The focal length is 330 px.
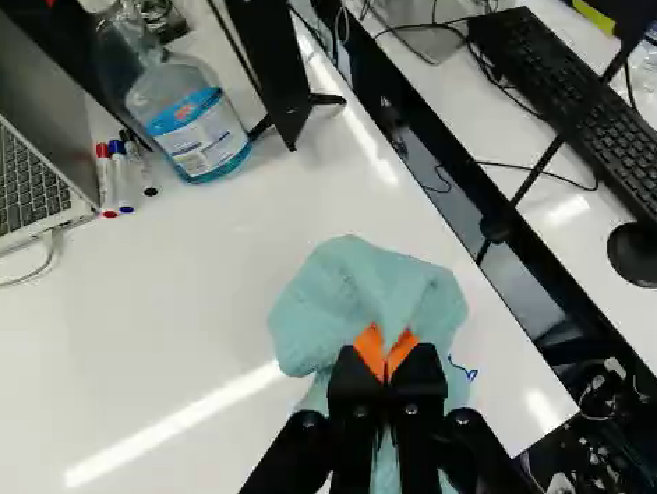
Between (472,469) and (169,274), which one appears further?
(169,274)

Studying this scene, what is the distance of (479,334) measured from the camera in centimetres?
36.2

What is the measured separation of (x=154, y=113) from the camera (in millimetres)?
411

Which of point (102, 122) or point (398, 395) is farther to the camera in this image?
point (102, 122)

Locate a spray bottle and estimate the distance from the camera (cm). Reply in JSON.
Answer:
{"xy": [187, 102], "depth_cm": 41.2}

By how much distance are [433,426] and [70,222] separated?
553 millimetres

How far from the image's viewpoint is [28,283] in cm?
49.0

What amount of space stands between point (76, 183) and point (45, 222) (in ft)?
0.30

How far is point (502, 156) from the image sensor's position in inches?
17.61

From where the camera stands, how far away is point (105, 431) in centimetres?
39.4

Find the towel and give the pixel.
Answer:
(346, 295)

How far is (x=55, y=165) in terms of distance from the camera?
43.3 cm

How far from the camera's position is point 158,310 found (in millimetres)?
444

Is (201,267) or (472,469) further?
(201,267)

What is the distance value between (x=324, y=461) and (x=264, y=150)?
1.528 feet

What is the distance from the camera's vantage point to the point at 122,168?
1.737 ft

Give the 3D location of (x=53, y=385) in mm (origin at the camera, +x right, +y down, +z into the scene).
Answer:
(-312, 162, 427)

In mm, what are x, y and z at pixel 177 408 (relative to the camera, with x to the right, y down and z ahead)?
(-165, 180, 390)

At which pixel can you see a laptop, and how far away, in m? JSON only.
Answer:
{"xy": [20, 159], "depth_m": 0.562}

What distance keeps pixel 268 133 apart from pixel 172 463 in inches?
17.21
